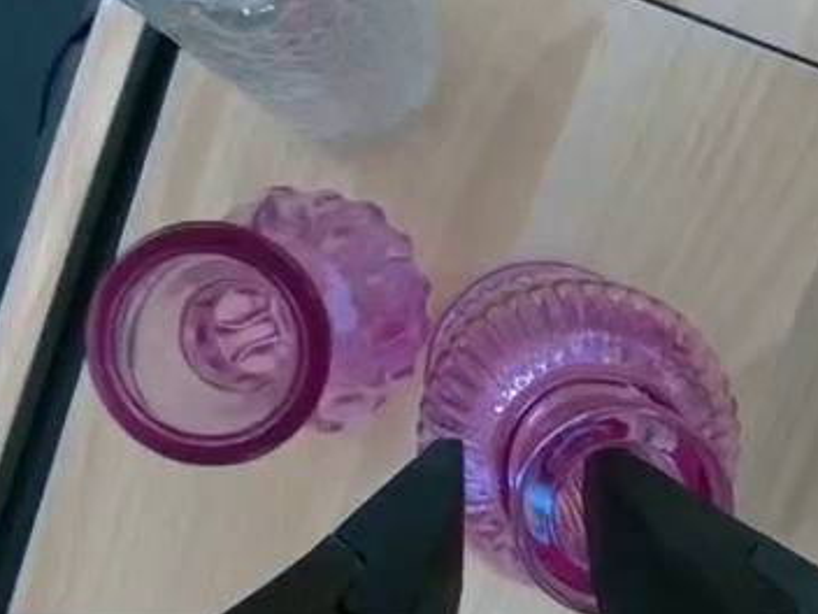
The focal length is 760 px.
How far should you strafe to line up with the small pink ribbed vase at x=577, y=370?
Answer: right: 0.7 centimeters
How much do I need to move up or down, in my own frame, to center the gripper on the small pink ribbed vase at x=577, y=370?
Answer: up: 1.1 centimeters
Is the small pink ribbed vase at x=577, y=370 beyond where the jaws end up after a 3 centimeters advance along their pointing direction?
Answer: no
